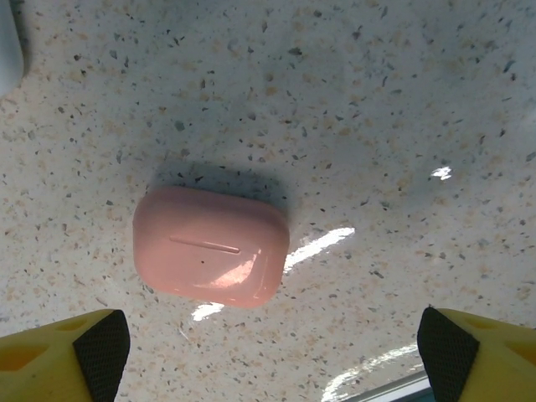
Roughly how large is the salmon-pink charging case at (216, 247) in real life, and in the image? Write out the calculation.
Actual size ≈ 5.8 cm
Edges: (133, 231), (284, 261)
Size in pixels = √((284 − 133)² + (261 − 231)²) = 154 px
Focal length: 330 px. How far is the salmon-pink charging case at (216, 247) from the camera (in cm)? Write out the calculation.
Distance = focal length × actual size ÷ size in pixels = 330 × 5.8 ÷ 154 = 12.4 cm
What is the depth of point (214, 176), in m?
0.129
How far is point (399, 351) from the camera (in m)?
0.149
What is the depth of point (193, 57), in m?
0.115
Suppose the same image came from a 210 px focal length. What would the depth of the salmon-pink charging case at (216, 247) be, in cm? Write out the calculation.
Distance = focal length × actual size ÷ size in pixels = 210 × 5.8 ÷ 154 = 7.9 cm
